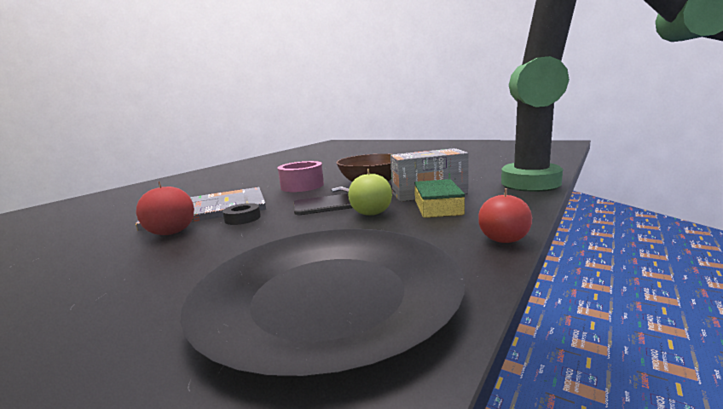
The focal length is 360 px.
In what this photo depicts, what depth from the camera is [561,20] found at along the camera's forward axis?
0.57m

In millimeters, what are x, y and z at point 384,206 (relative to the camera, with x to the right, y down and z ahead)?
(35, 3, 561)

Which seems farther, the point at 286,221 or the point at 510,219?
the point at 286,221

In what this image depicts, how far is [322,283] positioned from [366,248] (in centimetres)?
8.1

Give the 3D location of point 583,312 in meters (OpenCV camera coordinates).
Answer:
(1.036, 0.503, 1.688)

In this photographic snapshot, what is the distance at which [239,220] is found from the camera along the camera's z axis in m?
0.59

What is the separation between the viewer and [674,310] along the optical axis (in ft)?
5.41

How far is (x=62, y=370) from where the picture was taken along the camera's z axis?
0.28 metres

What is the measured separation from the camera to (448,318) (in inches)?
10.67

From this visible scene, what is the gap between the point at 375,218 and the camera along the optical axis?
0.56 meters

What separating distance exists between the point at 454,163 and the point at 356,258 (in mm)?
305

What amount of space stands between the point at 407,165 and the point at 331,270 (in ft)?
0.95

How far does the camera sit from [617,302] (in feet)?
5.70

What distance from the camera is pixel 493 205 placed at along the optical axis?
42.6cm

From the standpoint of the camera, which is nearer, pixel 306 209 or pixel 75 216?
pixel 306 209

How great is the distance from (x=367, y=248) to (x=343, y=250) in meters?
0.03

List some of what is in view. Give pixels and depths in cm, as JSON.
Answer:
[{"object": "plate", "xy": [322, 302], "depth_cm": 33.7}, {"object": "box", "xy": [427, 170], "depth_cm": 63.2}, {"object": "sponge", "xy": [439, 198], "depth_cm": 54.1}]

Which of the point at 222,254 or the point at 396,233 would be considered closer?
the point at 396,233
